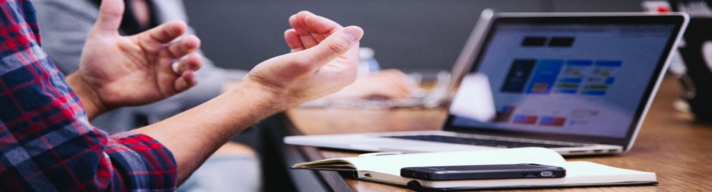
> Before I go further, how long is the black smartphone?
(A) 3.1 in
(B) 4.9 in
B
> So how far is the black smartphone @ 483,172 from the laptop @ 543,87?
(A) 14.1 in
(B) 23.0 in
A
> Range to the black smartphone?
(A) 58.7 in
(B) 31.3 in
B
